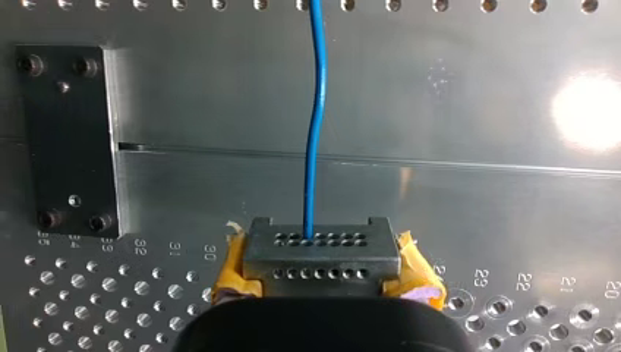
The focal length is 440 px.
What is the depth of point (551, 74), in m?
0.191
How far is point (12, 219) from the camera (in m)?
0.253
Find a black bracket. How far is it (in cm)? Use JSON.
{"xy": [60, 69], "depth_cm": 22.2}
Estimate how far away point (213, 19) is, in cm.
20.8
